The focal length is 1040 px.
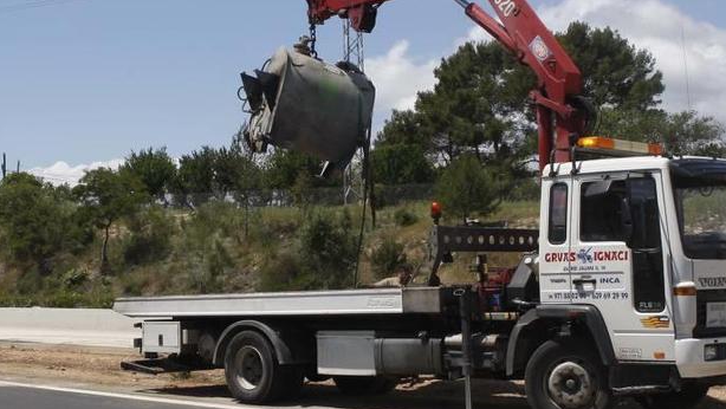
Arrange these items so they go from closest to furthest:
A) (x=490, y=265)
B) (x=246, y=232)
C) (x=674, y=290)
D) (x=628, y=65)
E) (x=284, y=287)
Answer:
1. (x=674, y=290)
2. (x=490, y=265)
3. (x=284, y=287)
4. (x=246, y=232)
5. (x=628, y=65)

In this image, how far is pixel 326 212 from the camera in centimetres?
3521

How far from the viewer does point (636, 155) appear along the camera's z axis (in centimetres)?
1119

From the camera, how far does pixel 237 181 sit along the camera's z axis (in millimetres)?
43458

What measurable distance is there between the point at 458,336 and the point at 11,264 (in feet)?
126

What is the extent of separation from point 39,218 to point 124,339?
23174mm

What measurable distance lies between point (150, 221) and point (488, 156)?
18.8m

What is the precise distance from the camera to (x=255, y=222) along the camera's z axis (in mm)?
39660

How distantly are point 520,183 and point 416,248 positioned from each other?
15.5ft

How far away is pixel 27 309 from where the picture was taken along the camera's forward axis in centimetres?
2776

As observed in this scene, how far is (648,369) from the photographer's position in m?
10.0

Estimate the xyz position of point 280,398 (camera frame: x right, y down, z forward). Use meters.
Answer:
(-1.05, 2.50, 13.42)

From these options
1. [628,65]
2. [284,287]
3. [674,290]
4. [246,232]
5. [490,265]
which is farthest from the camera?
[628,65]

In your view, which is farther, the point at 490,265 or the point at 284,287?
the point at 284,287

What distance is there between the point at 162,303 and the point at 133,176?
101 ft

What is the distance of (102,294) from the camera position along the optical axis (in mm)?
38629

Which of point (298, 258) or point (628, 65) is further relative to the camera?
point (628, 65)

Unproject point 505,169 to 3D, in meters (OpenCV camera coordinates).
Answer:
(6.81, -1.67, 49.34)

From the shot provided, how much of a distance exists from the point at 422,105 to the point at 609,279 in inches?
1886

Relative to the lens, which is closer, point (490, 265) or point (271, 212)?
point (490, 265)

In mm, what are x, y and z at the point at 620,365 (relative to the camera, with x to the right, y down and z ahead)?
(2507, 1573, 10093)

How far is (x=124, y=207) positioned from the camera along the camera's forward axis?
4286 cm

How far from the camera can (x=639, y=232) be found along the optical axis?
991 cm
